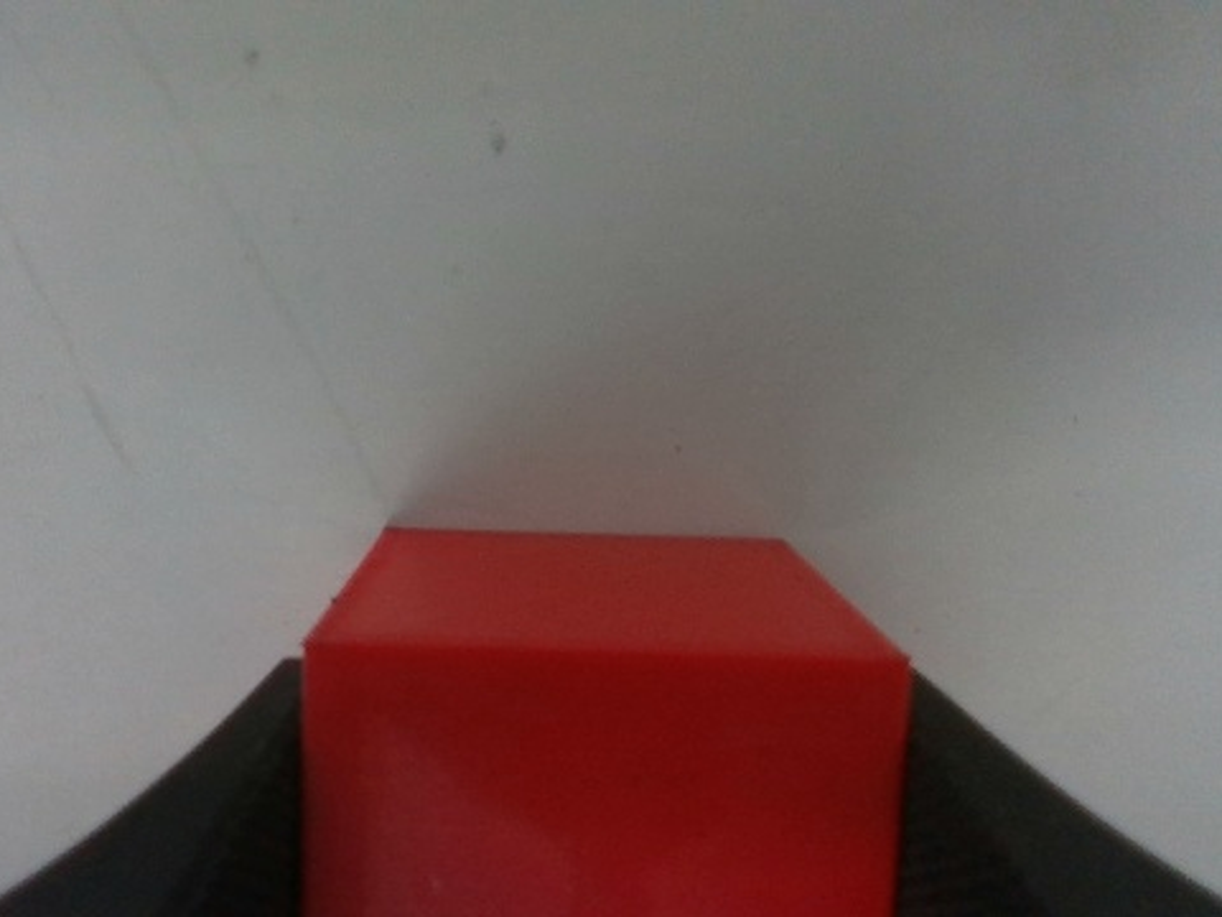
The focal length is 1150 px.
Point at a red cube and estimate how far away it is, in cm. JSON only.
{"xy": [607, 704], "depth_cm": 9.8}
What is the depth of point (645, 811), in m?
0.099
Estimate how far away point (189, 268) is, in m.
0.134
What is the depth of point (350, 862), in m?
0.100
